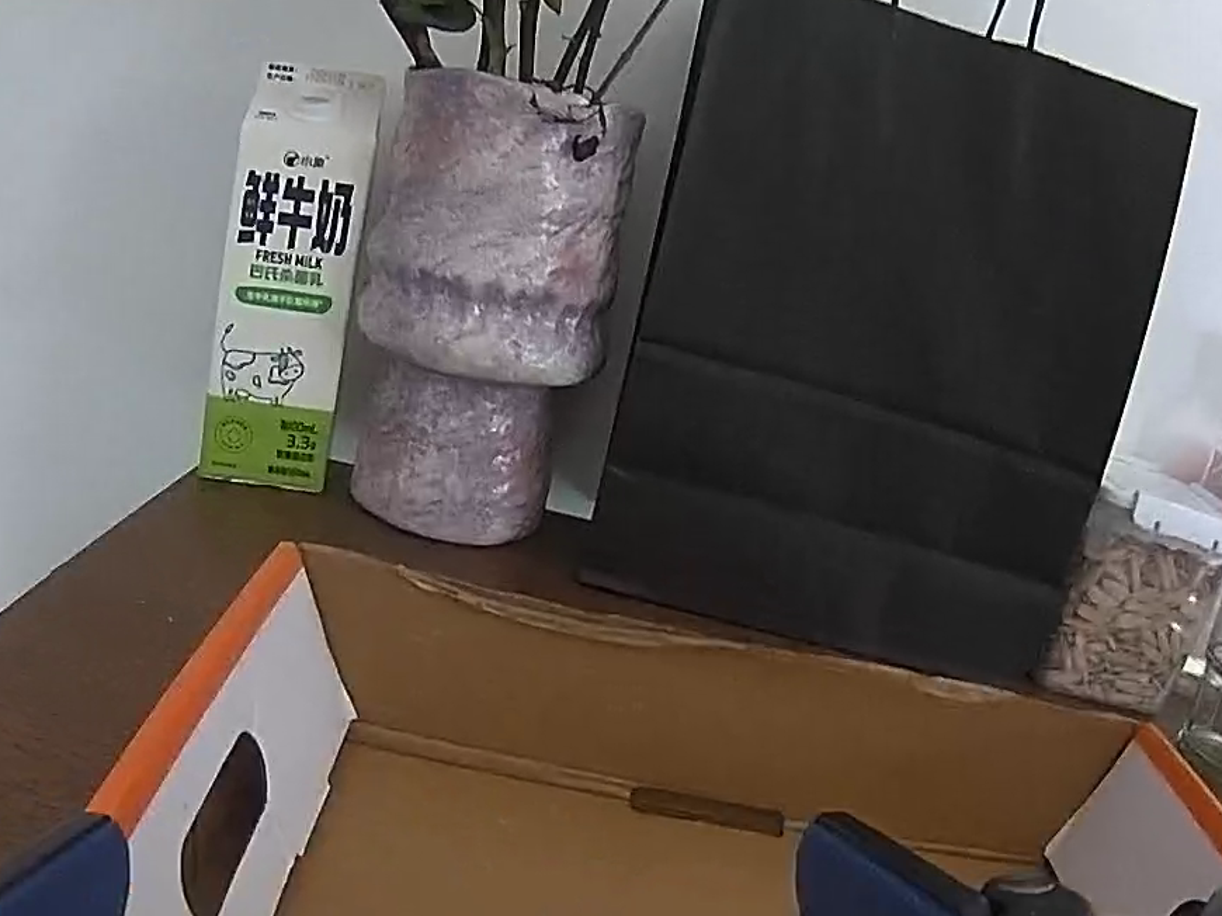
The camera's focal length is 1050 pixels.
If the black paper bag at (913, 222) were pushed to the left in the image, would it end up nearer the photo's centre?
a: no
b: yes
b
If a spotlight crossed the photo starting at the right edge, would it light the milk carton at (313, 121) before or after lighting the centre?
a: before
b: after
b
